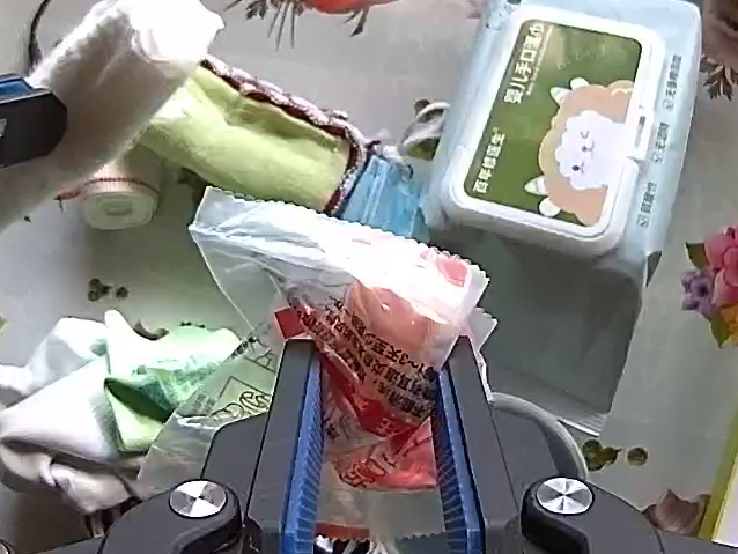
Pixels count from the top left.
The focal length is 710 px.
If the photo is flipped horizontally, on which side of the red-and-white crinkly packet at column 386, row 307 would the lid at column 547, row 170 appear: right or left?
Left.
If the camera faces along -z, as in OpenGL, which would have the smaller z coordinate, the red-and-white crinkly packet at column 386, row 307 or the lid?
The lid.
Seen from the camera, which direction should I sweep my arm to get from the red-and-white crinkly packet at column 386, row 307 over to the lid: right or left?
Right.
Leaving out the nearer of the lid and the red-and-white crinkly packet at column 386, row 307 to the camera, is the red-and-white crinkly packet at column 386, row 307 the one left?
No.
